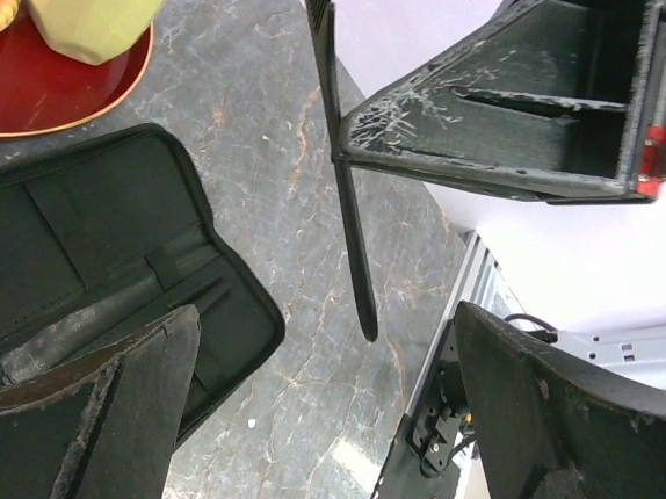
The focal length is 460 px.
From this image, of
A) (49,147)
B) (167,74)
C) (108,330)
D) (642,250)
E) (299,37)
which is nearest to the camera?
(108,330)

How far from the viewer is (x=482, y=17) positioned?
0.582 metres

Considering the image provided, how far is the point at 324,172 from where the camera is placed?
541 millimetres

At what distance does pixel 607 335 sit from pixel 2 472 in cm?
49.1

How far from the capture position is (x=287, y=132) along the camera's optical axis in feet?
1.698

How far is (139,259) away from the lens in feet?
1.110

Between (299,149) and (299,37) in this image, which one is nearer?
(299,149)

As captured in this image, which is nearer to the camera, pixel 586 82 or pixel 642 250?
pixel 586 82

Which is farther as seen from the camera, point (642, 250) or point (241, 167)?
point (642, 250)

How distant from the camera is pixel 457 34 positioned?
0.603 m

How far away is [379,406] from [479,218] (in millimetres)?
407

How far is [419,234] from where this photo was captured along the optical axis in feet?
2.123

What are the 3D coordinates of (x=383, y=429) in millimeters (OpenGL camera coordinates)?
(53, -189, -472)

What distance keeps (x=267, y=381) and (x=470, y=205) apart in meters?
0.492

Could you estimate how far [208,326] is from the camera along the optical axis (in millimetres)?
354

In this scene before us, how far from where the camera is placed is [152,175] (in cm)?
35.5

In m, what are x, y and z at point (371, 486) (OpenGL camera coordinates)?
(0.038, -0.231, -0.434)

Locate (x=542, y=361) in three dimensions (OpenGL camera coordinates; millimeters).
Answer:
(44, -23, -94)

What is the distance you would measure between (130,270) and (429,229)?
45.2 centimetres

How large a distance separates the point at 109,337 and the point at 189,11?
34.8cm

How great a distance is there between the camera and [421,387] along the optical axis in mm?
539

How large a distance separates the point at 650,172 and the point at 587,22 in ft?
0.157

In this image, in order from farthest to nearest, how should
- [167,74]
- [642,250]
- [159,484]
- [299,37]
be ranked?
[642,250] > [299,37] > [167,74] > [159,484]
